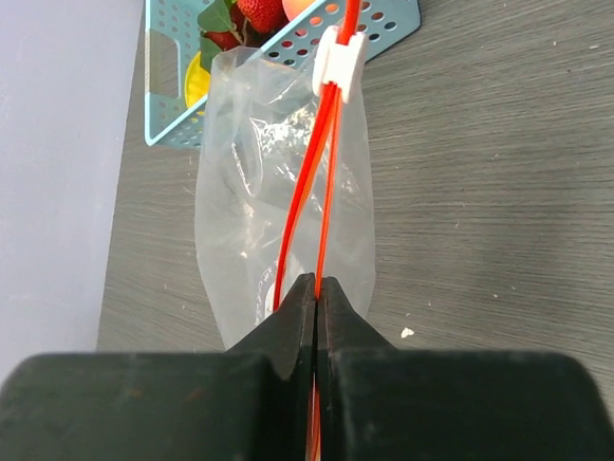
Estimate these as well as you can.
If I rotate the picture 90 degrees clockwise, is the gripper below or above the green leaf located at (215, 18)? below
From the camera's view, which side of the red strawberry located at (259, 0), left or right, is farther from the gripper? left
